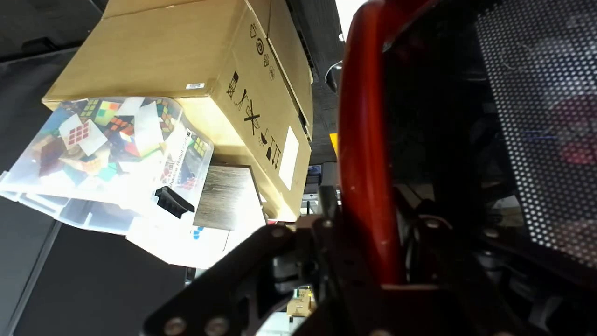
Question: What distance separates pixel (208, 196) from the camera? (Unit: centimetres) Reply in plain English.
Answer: The distance between the lens and pixel (208, 196) is 111.9cm.

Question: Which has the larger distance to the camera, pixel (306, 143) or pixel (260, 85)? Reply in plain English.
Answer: Comparing pixel (260, 85) and pixel (306, 143), the more distant object is pixel (306, 143).

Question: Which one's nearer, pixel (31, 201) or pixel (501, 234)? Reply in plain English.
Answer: Out of pixel (31, 201) and pixel (501, 234), closest to the camera is pixel (501, 234).

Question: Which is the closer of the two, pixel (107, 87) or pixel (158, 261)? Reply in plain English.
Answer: Depth-wise, of pixel (107, 87) and pixel (158, 261), the nearer is pixel (107, 87).

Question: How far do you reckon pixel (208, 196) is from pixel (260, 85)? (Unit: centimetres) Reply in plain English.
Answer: The distance separating pixel (208, 196) and pixel (260, 85) is roughly 39.5cm.

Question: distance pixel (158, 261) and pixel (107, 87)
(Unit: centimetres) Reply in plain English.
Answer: distance from pixel (158, 261) to pixel (107, 87) is roughly 91.8cm

